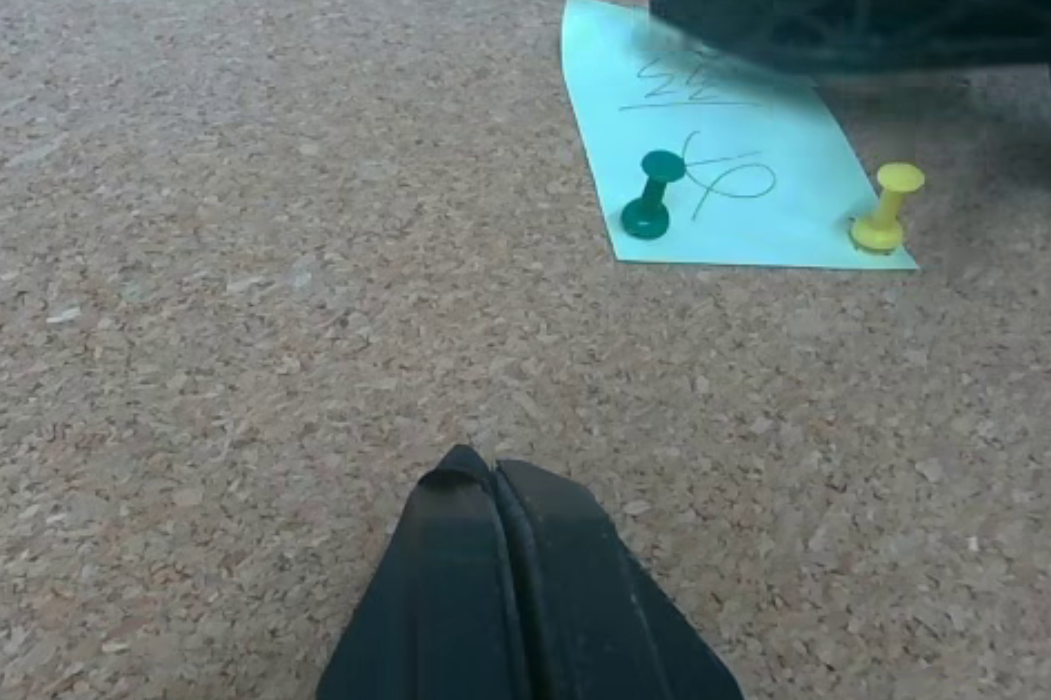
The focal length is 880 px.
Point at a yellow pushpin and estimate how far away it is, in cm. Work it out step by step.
Position in the image: (887, 203)
Endpoints: (871, 249), (900, 163)
Apparent span = sqrt((900 - 871)**2 + (249 - 163)**2) = 91 px
Physical span ~ 1.4 cm
Depth = focal length * physical span / apparent span = 880 * 1.4 / 91 = 13.5 cm
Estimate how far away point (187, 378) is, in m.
0.12
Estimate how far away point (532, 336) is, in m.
0.13
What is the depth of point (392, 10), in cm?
19.0
